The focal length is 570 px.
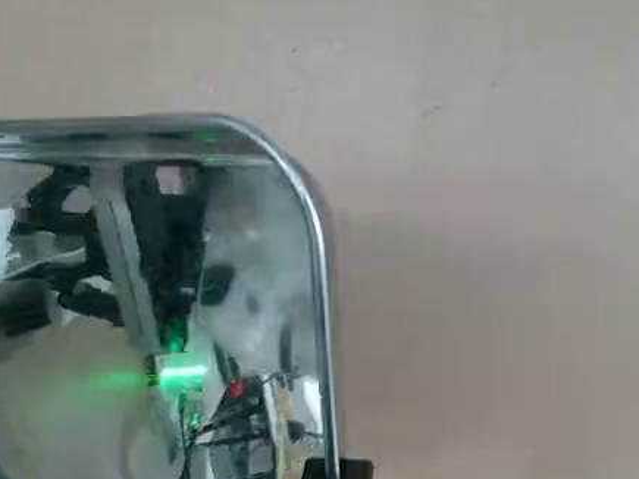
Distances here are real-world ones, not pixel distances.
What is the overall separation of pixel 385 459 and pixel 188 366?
0.353 meters

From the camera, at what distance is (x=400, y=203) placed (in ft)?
1.622

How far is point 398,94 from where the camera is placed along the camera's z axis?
1.581 feet

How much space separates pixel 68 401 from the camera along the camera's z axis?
253 mm

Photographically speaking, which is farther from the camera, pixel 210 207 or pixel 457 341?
pixel 457 341

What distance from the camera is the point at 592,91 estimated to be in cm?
56.0

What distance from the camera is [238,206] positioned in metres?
0.199

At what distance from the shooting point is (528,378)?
580 millimetres

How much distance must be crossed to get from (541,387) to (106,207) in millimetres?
517

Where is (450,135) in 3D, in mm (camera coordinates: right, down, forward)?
(117, -92, 506)

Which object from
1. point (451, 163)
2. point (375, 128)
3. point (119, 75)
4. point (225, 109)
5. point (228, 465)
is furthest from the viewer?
point (451, 163)

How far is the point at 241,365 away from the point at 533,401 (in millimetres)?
469

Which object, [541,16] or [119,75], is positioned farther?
[541,16]

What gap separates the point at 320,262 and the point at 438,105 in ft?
1.287

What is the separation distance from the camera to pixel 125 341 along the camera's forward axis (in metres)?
0.239

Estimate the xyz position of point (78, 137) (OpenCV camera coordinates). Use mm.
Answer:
(-80, -34, 202)

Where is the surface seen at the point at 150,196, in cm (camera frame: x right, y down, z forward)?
(-6.0, -1.5, 21.3)

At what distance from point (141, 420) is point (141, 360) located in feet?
0.083

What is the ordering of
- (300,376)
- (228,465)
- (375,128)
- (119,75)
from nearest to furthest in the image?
(300,376) → (228,465) → (119,75) → (375,128)

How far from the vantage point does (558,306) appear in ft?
1.911

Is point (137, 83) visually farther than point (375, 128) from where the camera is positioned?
No

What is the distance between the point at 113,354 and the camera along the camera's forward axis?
0.241 metres

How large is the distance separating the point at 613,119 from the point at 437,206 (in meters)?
0.233
